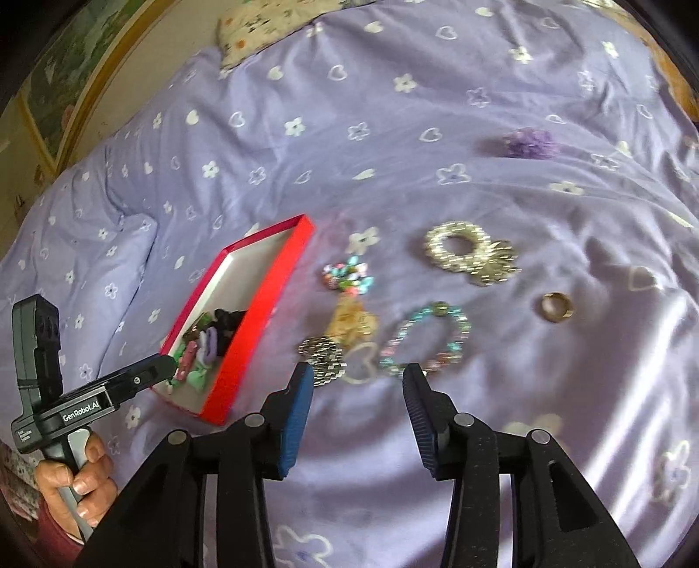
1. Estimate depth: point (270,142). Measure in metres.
0.489 m
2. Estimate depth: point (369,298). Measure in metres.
0.240 m
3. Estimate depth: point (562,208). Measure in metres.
0.188 m
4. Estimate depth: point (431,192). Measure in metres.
0.291 m
